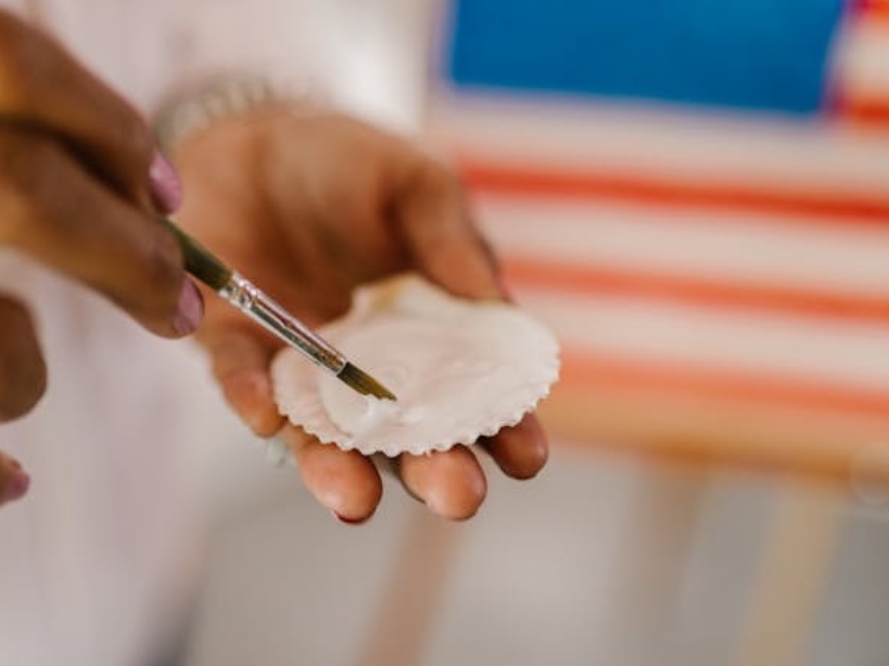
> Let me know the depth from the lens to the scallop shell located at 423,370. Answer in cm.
It's about 49.9 centimetres away.
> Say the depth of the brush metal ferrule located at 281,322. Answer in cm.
Roughly 43.1 centimetres from the viewpoint.
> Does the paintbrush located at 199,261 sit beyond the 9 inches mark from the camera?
yep
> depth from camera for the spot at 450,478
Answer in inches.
The camera is 16.4 inches from the spot at 450,478.
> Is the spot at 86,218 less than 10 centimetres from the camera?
nope
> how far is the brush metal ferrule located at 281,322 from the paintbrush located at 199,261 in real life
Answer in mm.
About 39 millimetres.
